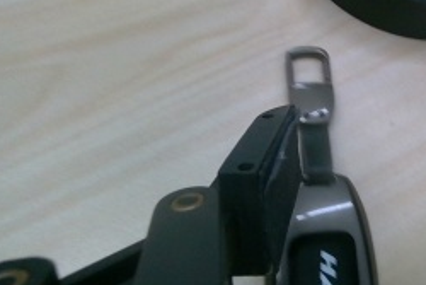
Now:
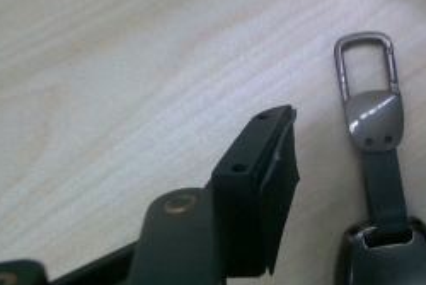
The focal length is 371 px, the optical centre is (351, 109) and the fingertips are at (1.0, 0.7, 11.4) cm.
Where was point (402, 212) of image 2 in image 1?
[330, 168]
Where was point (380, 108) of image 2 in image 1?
[316, 94]
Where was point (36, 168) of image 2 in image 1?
[26, 120]
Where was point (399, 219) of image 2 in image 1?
[328, 172]
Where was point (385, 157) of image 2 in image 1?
[319, 129]
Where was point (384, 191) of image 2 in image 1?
[317, 152]
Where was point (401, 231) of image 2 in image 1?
[328, 178]
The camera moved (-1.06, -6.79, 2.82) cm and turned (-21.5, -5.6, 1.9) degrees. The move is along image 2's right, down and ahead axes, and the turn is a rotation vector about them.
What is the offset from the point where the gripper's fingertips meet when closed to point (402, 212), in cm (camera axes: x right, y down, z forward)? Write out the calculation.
Same point in image 1: (330, 168)
Lens distortion: small
With the camera's turn undone = (330, 168) rotated by (21.5, 5.6, -1.9) degrees = (366, 27)
Disparity in y = 27 - 212 = -185 px
Pixels from centre = 27 - 109 = -82 px
Depth = (focal length * move down - pixels from centre * move ahead) / disparity = (371 * (-6.79) - (-82) * 2.82) / (-185) = (-2519.09 - (-231.24)) / (-185) = -2287.85 / (-185) = 12.4 cm
Right of the camera = (x - centre x) * depth / focal length = (402 - 351) * 12.4 / 371 = 1.7 cm
Down from the camera = (y - centre y) * depth / focal length = (212 - 109) * 12.4 / 371 = 3.4 cm
Offset = (right, down, depth) - fingertips = (1.7, 3.4, 12.4) - (1.0, 0.7, 11.4) = (0.7, 2.7, 1.0) cm
Is that point where the fingertips would close? no
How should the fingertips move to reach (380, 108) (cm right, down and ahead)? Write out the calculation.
Same point in image 1: (316, 94)
Lens distortion: small
With the camera's turn undone = (316, 94) rotated by (21.5, 5.6, -1.9) degrees = (348, -54)
Disparity in y = -54 - 108 = -162 px
Pixels from centre = -54 - 109 = -163 px
Depth = (focal length * move down - pixels from centre * move ahead) / disparity = (371 * (-6.79) - (-163) * 2.82) / (-162) = (-2519.09 - (-459.66)) / (-162) = -2059.43 / (-162) = 12.7 cm
Right of the camera = (x - centre x) * depth / focal length = (380 - 351) * 12.7 / 371 = 1.0 cm
Down from the camera = (y - centre y) * depth / focal length = (108 - 109) * 12.7 / 371 = 0.0 cm
Offset = (right, down, depth) - fingertips = (1.0, 0.0, 12.7) - (1.0, 0.7, 11.4) = (0.0, -0.7, 1.3) cm
Is that point where the fingertips would close? no
